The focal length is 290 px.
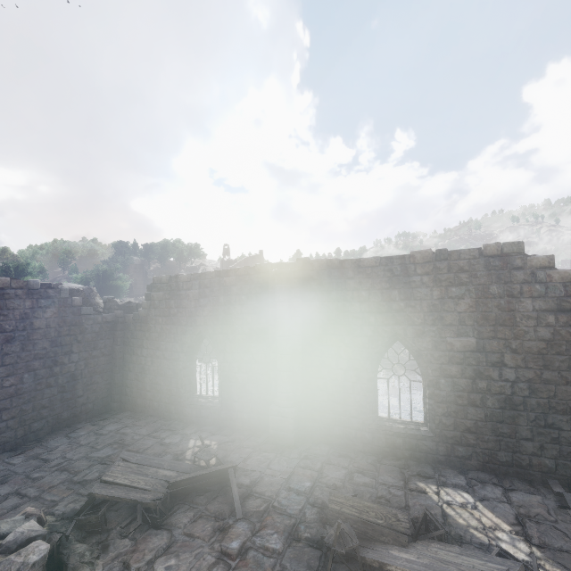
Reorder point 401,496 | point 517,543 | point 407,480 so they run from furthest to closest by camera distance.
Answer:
point 407,480, point 401,496, point 517,543

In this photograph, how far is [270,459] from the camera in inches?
383

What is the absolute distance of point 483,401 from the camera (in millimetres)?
8781

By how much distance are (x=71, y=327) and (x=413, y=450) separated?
1488 centimetres

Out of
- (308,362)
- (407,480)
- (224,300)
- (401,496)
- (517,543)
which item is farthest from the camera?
(224,300)

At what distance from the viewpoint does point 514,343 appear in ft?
28.1

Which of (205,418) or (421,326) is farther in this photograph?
(205,418)

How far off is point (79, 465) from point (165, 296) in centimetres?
708

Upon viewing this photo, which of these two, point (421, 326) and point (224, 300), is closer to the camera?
point (421, 326)

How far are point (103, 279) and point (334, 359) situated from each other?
220 ft

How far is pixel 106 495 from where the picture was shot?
24.1ft

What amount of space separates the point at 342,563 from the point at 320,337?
6.26 m

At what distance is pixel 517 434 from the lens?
27.7 ft

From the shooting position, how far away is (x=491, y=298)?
8.83 metres

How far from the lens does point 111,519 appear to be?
7.30 m

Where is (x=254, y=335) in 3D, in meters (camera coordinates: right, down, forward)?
(-1.29, 2.08, 11.98)

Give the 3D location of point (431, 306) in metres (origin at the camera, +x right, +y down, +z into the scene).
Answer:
(4.82, 0.69, 9.43)

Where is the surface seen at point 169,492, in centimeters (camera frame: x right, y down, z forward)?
(-316, 561, 775)

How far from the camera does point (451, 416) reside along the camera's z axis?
908 cm

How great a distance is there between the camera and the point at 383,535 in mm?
6195

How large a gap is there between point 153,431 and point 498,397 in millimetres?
13023

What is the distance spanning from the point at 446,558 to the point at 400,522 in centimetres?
111

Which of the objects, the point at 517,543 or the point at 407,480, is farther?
the point at 407,480
